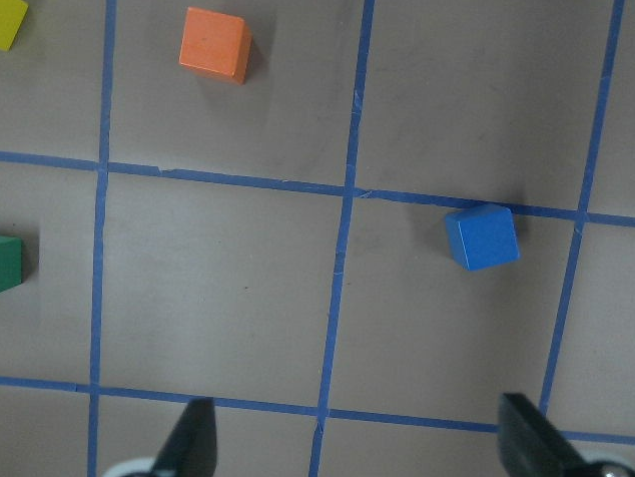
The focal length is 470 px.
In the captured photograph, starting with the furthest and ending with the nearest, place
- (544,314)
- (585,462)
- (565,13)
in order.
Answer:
(544,314) → (565,13) → (585,462)

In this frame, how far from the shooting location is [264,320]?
480 mm

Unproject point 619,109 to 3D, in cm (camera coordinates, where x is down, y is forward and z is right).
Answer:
(-12.5, 44.7, 29.2)

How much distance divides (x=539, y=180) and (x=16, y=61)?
518 mm

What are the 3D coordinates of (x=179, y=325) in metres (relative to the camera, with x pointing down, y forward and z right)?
(0.089, 0.482, -0.142)

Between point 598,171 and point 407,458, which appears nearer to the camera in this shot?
point 598,171

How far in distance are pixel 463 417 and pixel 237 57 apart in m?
0.42

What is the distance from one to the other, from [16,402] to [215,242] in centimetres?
28.0

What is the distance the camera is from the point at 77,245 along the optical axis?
0.47m

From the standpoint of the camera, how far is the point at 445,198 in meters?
0.46

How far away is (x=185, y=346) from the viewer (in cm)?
48.5

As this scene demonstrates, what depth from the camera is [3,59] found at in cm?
44.2

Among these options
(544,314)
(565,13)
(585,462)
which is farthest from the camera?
(544,314)

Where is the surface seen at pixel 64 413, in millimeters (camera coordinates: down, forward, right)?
(187, 497, -270)

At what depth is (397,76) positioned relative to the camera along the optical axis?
17.48 inches

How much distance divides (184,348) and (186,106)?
9.60 inches

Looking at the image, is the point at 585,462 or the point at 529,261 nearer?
the point at 585,462

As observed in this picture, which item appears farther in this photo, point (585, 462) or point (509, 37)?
point (509, 37)

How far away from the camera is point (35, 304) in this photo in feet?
1.57

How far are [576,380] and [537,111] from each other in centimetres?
28.2

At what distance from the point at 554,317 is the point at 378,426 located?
0.22 m

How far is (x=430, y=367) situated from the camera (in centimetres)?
48.8

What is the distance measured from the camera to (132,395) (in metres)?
0.49
